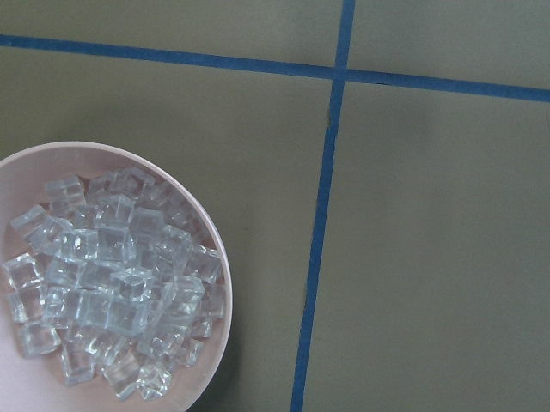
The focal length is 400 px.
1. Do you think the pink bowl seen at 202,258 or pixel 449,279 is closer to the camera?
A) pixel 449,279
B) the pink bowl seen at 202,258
B) the pink bowl seen at 202,258
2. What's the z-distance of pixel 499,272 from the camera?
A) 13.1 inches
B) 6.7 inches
A) 13.1 inches
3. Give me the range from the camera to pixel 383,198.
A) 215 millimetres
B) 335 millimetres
B) 335 millimetres
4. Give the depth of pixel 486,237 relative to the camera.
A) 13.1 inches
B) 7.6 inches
A) 13.1 inches
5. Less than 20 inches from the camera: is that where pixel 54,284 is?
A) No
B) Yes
B) Yes
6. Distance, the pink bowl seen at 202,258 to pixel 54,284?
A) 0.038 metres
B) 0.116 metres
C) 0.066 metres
B) 0.116 metres
